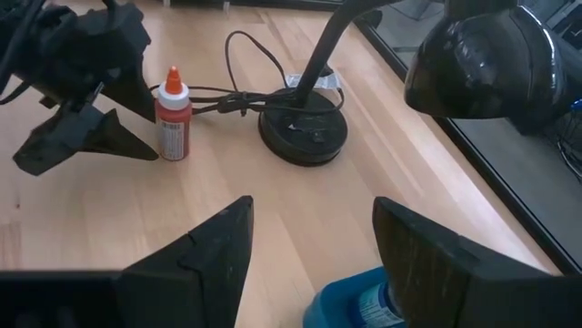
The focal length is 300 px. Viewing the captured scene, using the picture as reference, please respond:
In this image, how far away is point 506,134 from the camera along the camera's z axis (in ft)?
7.63

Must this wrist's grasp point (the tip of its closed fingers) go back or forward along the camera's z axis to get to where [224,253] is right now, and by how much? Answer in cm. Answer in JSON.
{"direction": "back", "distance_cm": 3.6}

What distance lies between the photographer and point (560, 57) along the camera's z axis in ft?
0.79

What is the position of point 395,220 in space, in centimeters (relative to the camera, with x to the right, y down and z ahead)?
(3.1, 1.7, 8.7)

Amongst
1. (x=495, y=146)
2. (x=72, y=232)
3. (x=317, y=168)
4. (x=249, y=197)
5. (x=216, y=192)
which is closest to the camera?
(x=249, y=197)

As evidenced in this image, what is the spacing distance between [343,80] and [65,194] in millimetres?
447

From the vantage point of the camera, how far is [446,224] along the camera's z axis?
1.366 ft

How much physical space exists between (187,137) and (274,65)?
0.24 m

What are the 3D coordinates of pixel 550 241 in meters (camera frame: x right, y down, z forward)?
(0.392, 0.117, 0.440)

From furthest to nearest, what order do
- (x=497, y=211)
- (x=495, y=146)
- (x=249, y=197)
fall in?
(x=495, y=146) → (x=497, y=211) → (x=249, y=197)

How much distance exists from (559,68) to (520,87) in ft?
0.14

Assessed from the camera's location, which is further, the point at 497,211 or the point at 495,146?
the point at 495,146

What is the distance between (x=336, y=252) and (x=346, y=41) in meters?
0.47

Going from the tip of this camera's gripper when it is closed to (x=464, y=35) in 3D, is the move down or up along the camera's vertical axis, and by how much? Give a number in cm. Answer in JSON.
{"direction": "up", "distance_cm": 12.2}

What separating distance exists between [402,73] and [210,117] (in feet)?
1.37

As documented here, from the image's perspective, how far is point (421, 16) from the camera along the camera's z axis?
3.09 meters

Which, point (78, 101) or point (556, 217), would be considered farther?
point (556, 217)

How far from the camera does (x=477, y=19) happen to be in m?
0.23

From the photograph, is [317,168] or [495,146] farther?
[495,146]

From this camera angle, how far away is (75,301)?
0.04 meters

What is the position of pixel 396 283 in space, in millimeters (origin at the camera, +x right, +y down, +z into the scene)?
(32, 36, 89)

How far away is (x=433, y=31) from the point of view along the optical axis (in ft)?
0.87

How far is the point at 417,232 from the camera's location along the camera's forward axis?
76 mm

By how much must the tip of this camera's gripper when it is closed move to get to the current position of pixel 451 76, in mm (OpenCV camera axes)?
(122, -90, 132)

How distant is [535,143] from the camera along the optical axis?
2.39 metres

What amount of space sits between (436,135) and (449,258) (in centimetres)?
52.7

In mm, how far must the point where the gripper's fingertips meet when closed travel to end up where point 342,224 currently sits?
267
